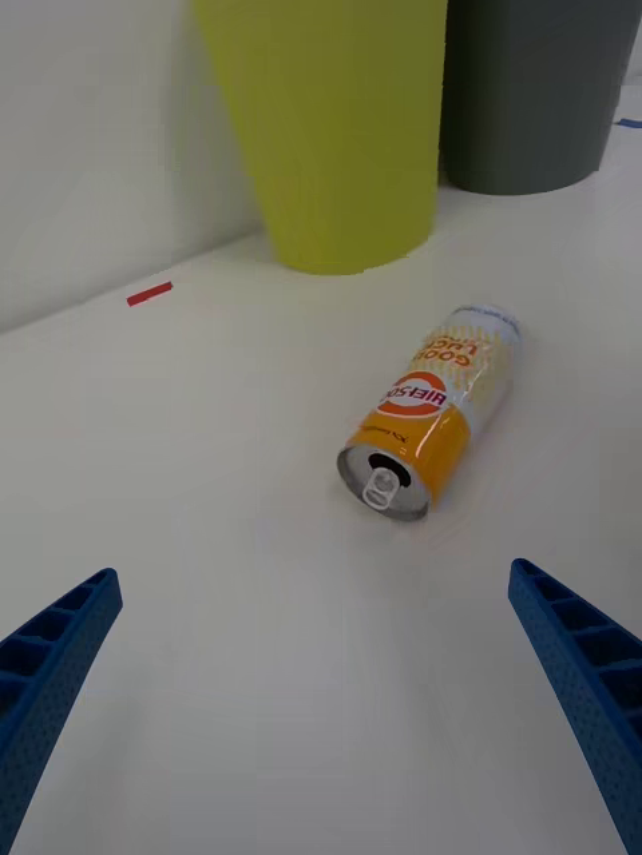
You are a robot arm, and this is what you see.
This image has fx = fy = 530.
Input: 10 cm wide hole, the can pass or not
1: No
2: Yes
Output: 2: Yes
